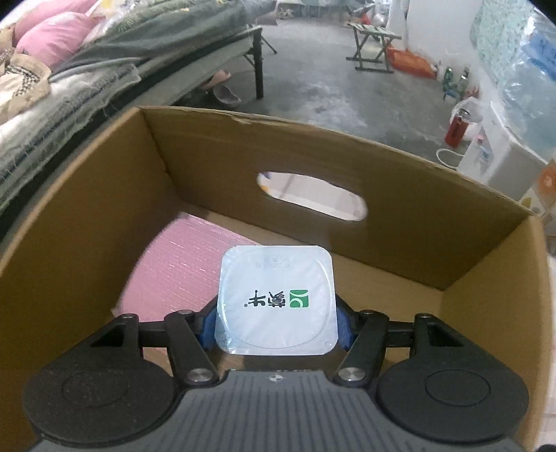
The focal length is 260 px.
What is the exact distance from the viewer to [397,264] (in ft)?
0.598

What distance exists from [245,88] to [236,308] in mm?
1332

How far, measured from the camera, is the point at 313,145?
0.136m

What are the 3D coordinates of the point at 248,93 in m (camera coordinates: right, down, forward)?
(-0.145, -0.719, 1.143)

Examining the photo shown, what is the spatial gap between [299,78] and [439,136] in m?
0.805

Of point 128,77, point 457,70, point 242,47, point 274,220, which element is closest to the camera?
point 274,220

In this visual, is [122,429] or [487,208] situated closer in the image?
[122,429]

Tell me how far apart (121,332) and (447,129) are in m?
1.412

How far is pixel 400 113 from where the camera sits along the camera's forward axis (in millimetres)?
1057

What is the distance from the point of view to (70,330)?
0.140 metres

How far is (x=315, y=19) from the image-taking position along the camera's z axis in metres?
2.313

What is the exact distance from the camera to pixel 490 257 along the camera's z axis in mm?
126

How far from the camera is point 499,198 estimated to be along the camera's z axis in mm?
100

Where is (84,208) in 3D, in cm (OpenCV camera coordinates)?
(-12.9, -1.9, 13.7)

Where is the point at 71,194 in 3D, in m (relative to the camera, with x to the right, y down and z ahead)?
(-0.131, -0.027, 0.124)

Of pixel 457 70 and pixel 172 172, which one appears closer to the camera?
pixel 172 172

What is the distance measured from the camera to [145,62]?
408 millimetres

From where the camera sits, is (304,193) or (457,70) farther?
(457,70)

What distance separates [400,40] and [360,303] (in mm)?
2174

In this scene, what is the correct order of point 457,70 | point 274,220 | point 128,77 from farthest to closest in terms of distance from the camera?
point 457,70, point 128,77, point 274,220

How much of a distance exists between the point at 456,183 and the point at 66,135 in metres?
0.544

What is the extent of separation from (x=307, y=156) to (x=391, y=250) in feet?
0.297

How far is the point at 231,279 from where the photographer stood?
0.122 metres
